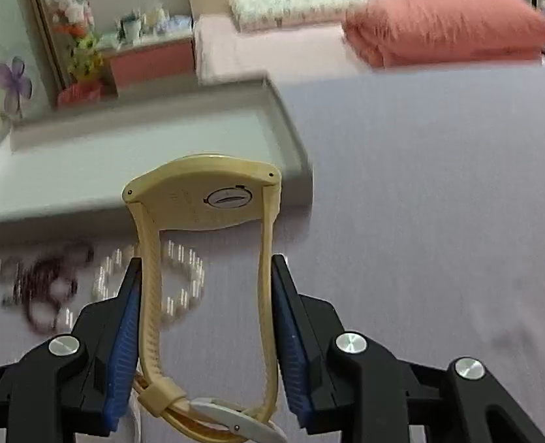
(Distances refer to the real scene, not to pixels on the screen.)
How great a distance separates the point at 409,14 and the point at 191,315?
46.94 inches

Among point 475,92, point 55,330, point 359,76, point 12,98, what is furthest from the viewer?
point 12,98

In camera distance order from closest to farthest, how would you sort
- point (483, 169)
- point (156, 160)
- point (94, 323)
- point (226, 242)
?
point (94, 323)
point (226, 242)
point (483, 169)
point (156, 160)

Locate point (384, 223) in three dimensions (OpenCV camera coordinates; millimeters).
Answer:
(80, 3, 280)

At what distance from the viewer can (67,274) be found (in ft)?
0.847

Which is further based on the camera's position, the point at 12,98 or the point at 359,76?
the point at 12,98

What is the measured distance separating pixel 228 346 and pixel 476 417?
16.7 centimetres

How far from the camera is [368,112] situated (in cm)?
40.9

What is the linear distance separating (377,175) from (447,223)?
0.251 feet

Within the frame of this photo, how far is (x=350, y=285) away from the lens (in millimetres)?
241

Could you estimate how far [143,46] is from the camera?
1788mm

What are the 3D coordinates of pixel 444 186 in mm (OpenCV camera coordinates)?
(140, -24, 304)

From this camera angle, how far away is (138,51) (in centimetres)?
179.6

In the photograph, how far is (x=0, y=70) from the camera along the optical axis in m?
1.420

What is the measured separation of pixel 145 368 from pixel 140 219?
44 millimetres

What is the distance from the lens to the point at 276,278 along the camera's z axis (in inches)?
4.27

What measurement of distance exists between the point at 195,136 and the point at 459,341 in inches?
12.03

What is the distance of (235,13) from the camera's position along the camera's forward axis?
1790 mm

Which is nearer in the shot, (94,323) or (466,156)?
(94,323)

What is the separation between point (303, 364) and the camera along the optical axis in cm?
8.2

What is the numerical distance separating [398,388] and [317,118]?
0.362 metres

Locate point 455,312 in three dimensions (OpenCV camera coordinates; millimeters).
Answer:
(108, 55, 216)
